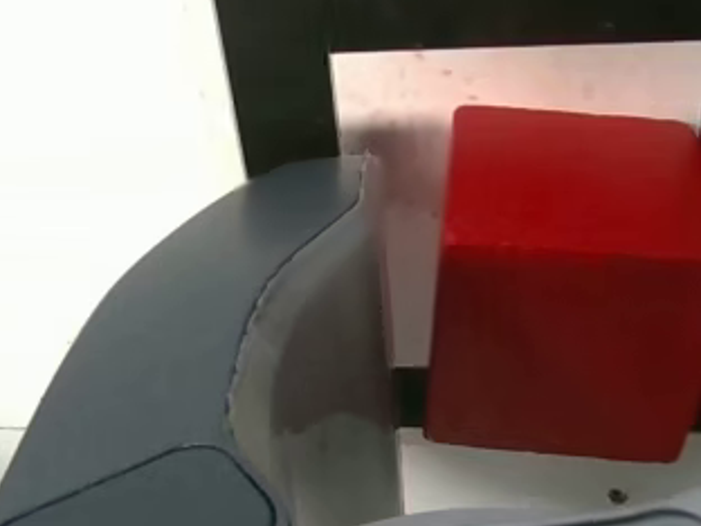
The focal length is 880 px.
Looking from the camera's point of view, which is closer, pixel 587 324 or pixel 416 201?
pixel 587 324

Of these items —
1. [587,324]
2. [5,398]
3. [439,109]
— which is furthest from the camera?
[5,398]

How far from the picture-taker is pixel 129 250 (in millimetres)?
174

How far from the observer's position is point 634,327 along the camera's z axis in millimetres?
120

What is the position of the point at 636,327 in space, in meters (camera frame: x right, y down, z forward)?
(0.040, 0.009, 0.120)

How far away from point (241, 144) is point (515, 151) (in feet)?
0.163

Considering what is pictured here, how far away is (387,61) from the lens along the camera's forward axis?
14.3 centimetres

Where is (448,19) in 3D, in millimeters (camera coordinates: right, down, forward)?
(16, -39, 138)

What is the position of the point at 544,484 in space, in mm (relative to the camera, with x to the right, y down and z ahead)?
(44, 50, 197)

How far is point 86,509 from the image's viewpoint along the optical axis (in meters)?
0.072

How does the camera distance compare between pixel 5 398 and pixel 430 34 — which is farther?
pixel 5 398

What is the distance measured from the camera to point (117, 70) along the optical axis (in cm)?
15.0

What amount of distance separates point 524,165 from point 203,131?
58 millimetres

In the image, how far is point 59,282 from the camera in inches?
7.13

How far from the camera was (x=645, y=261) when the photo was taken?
116 mm

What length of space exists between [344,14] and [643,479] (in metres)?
0.121

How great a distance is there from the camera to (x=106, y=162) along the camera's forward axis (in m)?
0.162

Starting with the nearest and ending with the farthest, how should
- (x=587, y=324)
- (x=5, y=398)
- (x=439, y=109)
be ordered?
(x=587, y=324), (x=439, y=109), (x=5, y=398)

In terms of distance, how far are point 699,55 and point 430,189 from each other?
0.164ft

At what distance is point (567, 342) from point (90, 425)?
6.8 centimetres

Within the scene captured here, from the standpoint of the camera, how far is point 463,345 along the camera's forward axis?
124 mm

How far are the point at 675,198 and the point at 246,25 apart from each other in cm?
7.2

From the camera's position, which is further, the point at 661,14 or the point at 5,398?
the point at 5,398
